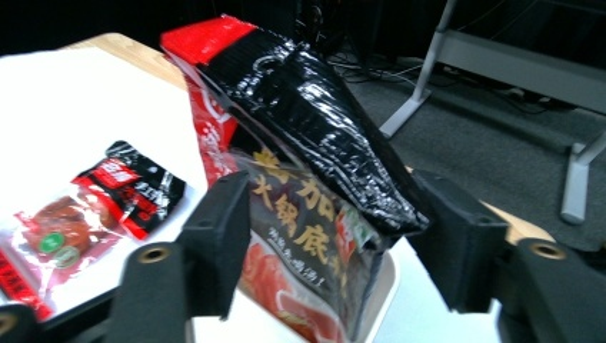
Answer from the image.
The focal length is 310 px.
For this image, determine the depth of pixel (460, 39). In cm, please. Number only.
137.3
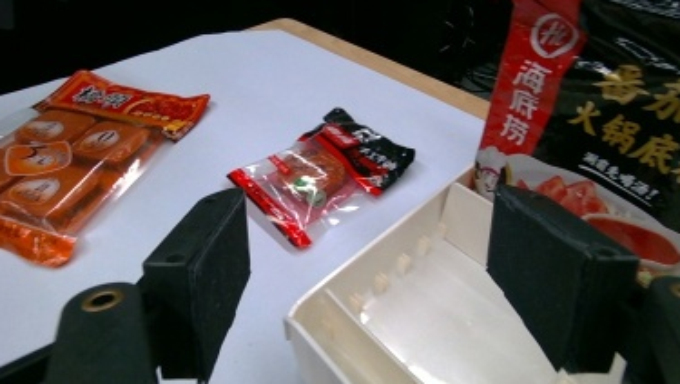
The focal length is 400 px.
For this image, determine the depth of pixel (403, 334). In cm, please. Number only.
26.8
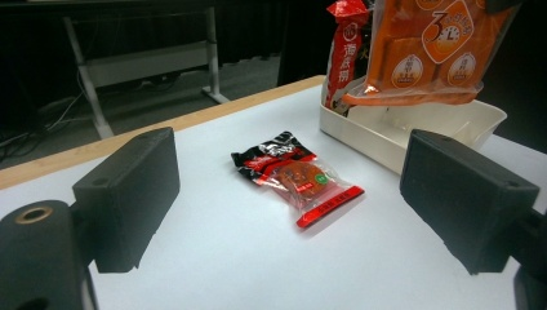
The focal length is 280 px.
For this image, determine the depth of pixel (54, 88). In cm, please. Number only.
175.7
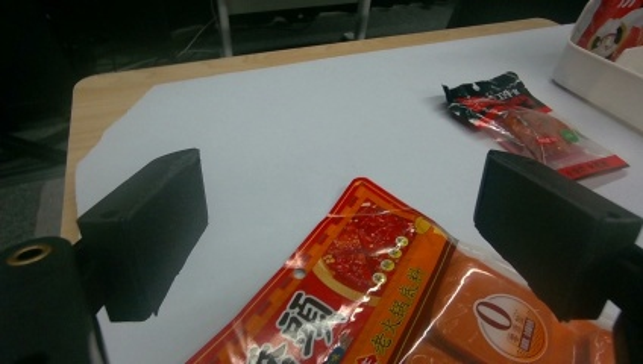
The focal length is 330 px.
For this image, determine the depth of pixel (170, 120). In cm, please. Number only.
30.6
